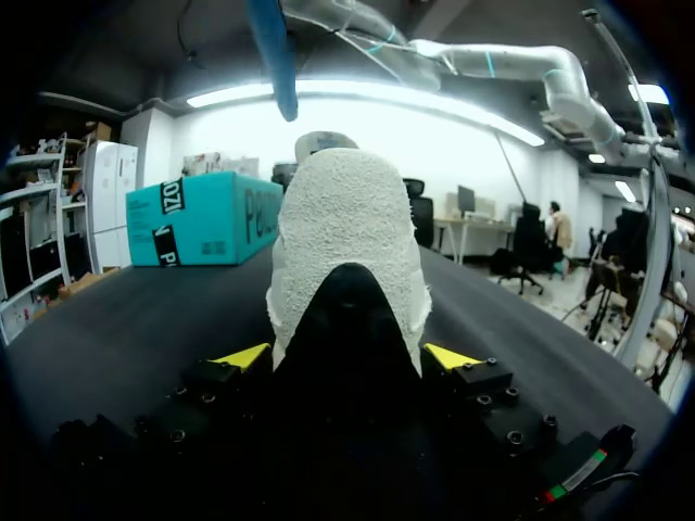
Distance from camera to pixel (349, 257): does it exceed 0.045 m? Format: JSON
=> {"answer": true}
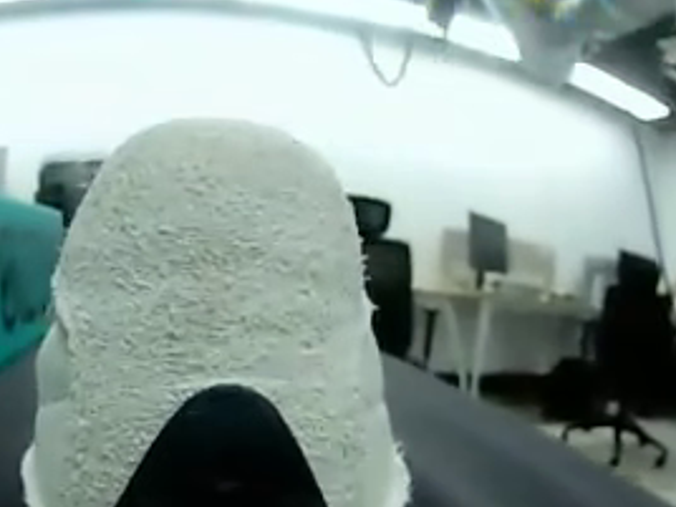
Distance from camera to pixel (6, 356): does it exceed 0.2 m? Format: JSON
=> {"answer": true}
